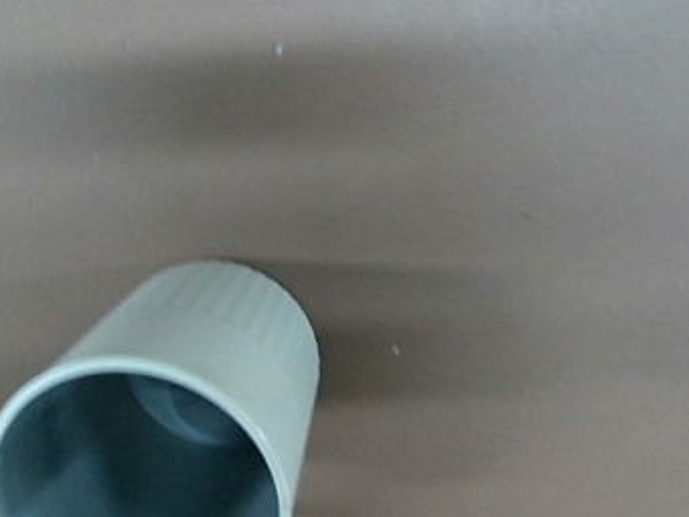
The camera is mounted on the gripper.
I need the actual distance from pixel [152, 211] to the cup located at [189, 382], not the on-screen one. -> Approximately 0.10 meters.
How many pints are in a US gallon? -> Eight pints
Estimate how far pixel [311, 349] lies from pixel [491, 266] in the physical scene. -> roughly 0.07 meters
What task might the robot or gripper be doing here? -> Possibly approaching or handling a hollow cylinder
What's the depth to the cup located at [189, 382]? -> The camera is 0.20 meters from the cup located at [189, 382].
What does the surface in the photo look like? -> A plain, brownish-grey flat surface
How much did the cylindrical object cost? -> Can't tell from the photo
